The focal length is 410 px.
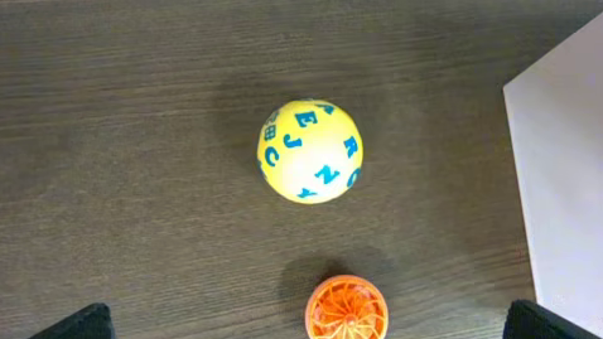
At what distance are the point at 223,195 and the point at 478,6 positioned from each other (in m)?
0.253

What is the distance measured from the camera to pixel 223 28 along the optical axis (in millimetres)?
315

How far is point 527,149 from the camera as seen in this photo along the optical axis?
0.940 ft

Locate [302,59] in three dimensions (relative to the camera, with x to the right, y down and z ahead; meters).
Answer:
(0.001, -0.083, 0.313)

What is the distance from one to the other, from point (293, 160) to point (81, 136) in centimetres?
16.2

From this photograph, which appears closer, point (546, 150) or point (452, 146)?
point (546, 150)

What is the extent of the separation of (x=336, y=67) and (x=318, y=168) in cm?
11.2

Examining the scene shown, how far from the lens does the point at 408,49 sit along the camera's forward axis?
0.319 meters

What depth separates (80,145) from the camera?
291 millimetres

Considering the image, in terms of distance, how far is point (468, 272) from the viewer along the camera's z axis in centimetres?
28.4

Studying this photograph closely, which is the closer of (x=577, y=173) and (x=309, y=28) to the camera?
(x=577, y=173)

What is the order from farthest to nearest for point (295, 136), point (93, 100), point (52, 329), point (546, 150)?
1. point (93, 100)
2. point (546, 150)
3. point (295, 136)
4. point (52, 329)

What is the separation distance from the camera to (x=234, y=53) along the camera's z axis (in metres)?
0.311

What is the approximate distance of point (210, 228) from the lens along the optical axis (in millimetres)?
283

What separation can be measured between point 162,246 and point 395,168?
172 millimetres

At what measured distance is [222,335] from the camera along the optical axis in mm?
268

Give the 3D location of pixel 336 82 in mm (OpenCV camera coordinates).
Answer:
(26, -65, 310)

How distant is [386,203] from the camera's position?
29.2 centimetres

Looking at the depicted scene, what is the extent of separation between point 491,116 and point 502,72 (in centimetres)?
3.9

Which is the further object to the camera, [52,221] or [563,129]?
[52,221]

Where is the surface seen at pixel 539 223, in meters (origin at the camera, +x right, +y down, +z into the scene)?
(0.165, 0.038, 0.277)

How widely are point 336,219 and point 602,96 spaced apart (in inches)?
6.85

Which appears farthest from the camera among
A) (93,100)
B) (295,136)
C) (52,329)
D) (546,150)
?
(93,100)
